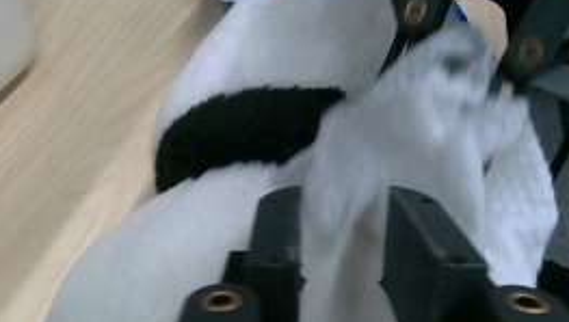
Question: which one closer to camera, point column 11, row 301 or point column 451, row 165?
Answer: Point column 451, row 165.

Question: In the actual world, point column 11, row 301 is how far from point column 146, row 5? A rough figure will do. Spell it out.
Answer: Twenty-five centimetres.

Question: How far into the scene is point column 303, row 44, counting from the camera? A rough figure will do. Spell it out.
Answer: Sixteen centimetres.

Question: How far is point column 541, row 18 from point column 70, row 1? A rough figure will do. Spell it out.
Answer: Thirty-six centimetres.

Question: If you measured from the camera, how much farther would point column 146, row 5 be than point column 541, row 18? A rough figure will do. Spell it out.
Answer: Twenty-seven centimetres.

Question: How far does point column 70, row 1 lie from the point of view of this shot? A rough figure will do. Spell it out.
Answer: Thirty-seven centimetres.

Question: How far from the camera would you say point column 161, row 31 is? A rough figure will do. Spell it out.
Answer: Thirty-six centimetres.

